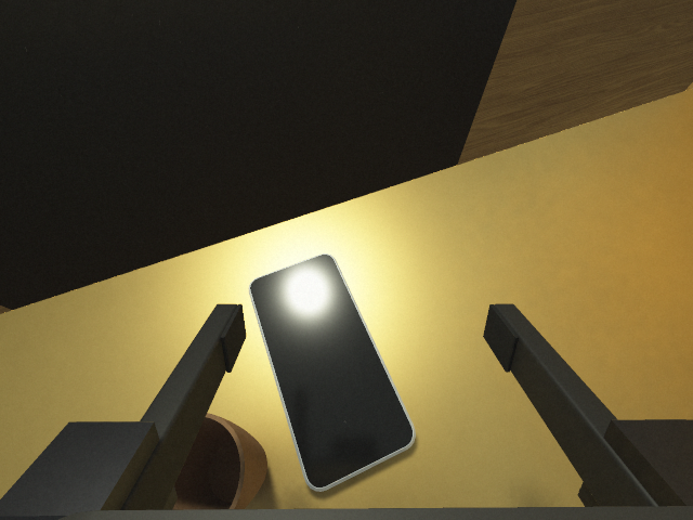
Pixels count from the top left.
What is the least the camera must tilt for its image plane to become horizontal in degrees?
30°
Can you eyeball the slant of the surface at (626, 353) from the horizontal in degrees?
0°
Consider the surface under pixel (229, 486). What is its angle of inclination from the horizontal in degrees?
0°
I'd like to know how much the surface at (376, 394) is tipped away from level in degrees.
0°
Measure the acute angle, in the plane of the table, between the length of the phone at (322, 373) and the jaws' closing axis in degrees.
67°
